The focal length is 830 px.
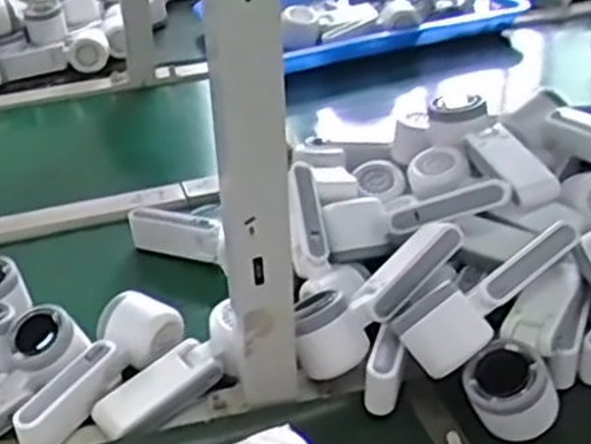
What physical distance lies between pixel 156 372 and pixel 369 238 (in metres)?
0.226

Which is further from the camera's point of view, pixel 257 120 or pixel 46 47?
pixel 46 47

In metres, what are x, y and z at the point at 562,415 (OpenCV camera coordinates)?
(0.198, 0.144, 0.640)

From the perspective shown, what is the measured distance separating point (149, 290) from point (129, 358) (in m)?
0.215

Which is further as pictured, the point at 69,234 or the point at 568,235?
the point at 69,234

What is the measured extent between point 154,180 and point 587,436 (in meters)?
0.859

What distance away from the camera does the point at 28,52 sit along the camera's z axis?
3.952 ft

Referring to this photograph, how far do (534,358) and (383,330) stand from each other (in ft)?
0.370

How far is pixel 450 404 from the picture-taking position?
650mm

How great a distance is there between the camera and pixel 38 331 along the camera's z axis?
66.3cm

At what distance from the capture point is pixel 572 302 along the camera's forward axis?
2.208ft

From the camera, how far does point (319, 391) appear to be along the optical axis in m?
0.682

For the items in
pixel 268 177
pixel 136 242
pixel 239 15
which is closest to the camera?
pixel 239 15

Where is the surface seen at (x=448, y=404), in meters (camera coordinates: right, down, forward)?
(0.116, 0.140, 0.651)

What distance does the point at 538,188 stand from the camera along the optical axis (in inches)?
29.38

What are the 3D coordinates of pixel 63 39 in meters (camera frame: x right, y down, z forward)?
(-0.351, -0.276, 1.226)

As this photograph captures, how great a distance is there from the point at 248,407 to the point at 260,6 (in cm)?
32.2

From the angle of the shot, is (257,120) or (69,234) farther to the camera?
(69,234)

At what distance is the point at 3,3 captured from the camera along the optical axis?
1.210 m

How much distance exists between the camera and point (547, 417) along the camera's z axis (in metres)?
0.626

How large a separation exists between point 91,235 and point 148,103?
393 millimetres

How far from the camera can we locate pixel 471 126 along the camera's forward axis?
80.6 centimetres

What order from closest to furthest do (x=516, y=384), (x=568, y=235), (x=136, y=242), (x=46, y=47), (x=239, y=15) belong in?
(x=239, y=15)
(x=516, y=384)
(x=568, y=235)
(x=136, y=242)
(x=46, y=47)
